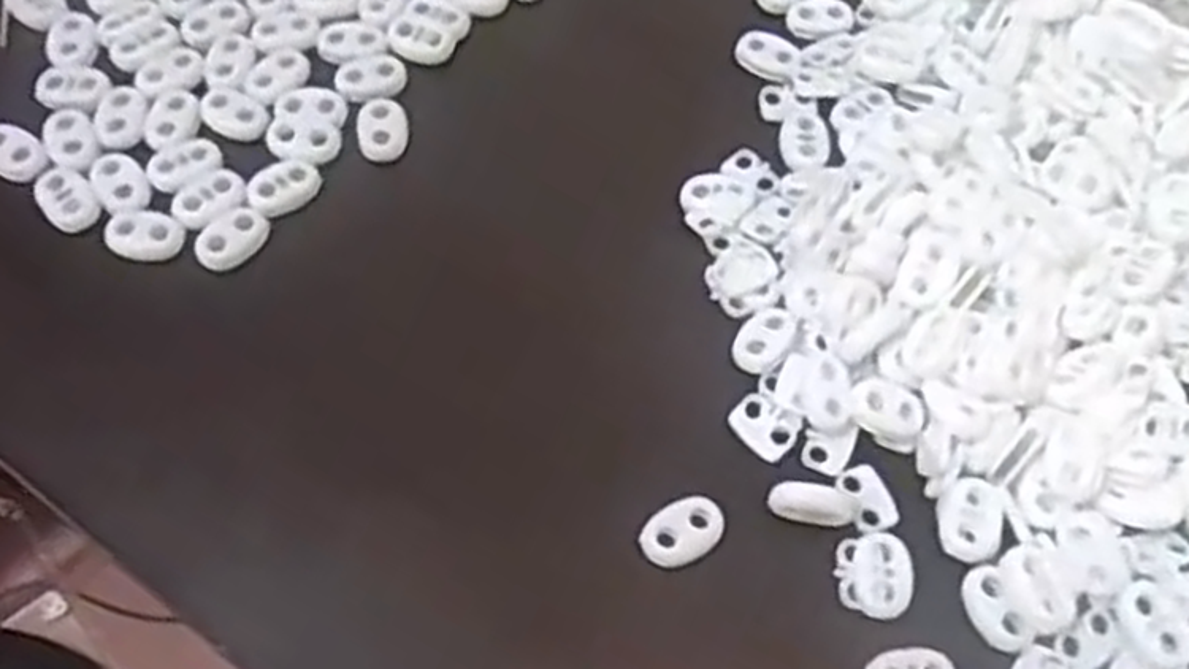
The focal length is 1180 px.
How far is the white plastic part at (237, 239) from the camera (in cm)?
34.9
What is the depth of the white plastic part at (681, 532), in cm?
31.1
